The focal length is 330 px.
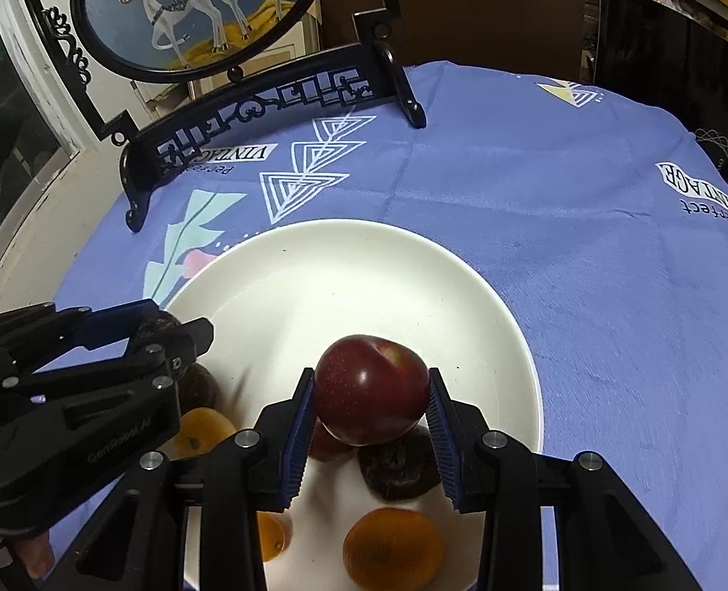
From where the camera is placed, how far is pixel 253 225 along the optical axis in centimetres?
29.2

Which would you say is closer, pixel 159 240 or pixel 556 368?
pixel 556 368

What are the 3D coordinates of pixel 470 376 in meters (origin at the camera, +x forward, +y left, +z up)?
(0.175, -0.060, -0.046)

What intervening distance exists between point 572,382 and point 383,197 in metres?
0.21

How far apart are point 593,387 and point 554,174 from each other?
198 millimetres

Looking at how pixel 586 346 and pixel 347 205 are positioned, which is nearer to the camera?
pixel 586 346

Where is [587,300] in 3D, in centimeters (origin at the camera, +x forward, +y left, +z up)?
(18.9, -15.3, -0.4)

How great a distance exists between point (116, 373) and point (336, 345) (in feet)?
0.26

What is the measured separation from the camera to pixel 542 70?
70.1 centimetres

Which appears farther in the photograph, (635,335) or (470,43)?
(470,43)

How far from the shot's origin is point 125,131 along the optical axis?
302 mm

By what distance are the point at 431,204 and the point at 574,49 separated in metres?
0.91

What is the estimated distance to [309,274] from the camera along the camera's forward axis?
0.755 feet

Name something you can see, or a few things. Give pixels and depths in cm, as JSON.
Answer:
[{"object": "dark fruit", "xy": [396, 465], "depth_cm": 14.1}, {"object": "red plum", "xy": [370, 389], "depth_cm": 9.5}]

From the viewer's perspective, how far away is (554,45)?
62.3 cm

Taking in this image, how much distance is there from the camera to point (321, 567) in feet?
0.44

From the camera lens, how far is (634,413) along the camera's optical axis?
14.3cm

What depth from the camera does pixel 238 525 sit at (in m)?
0.05
